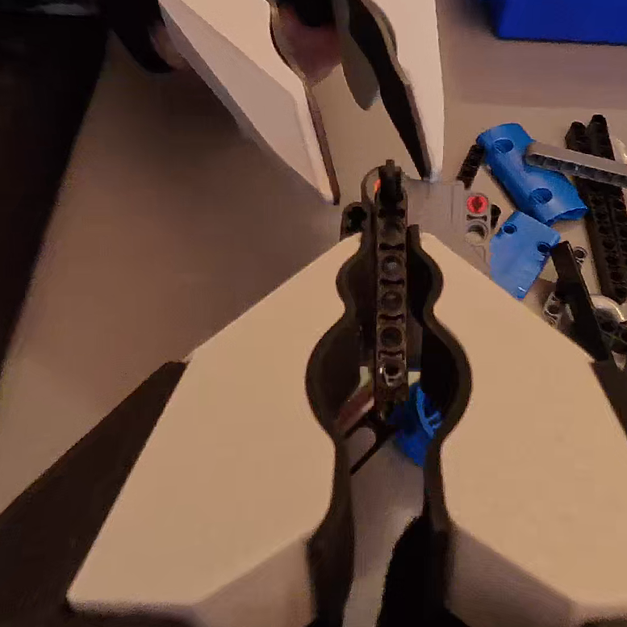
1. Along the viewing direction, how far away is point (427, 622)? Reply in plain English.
Approximately 0.185 m.
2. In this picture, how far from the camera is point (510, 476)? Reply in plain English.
About 0.074 m from the camera.
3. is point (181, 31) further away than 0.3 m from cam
No.
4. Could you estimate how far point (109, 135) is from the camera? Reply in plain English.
It's 0.289 m away.
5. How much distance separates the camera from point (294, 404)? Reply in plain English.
Its depth is about 0.088 m.
